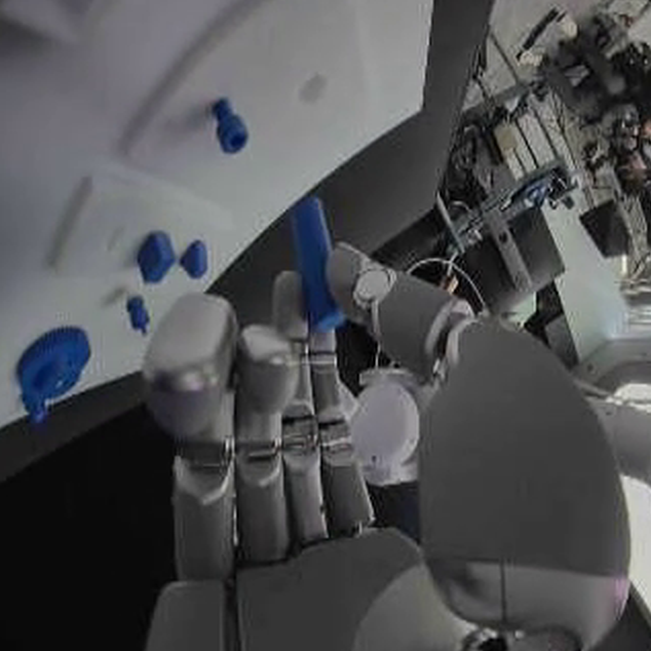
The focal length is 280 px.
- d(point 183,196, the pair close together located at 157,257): 34 mm.
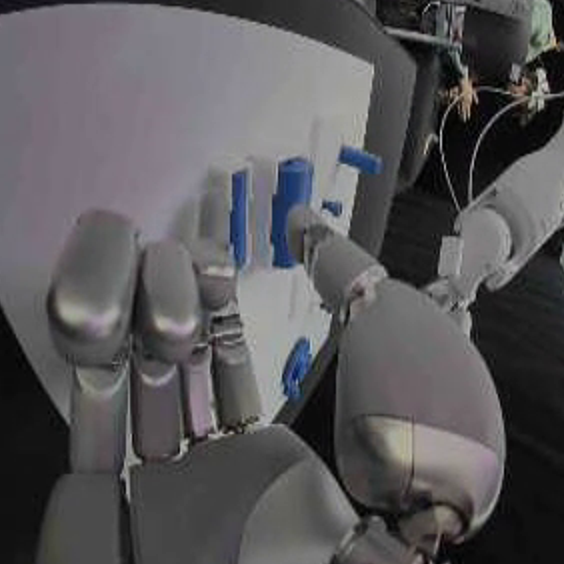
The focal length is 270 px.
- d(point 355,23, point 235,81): 183 mm.
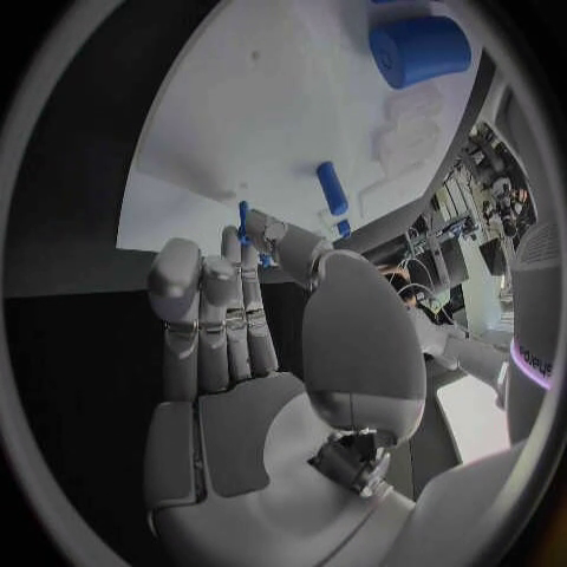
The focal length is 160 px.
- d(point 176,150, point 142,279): 252 mm.
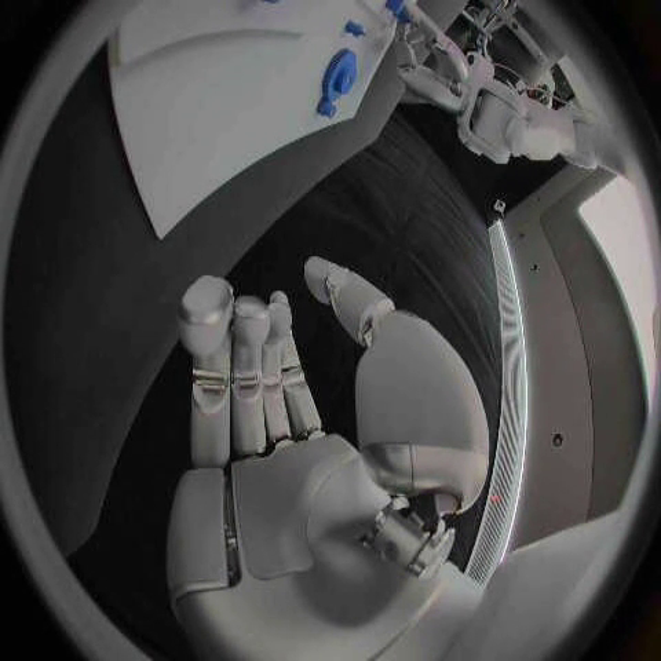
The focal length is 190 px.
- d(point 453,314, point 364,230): 713 mm.
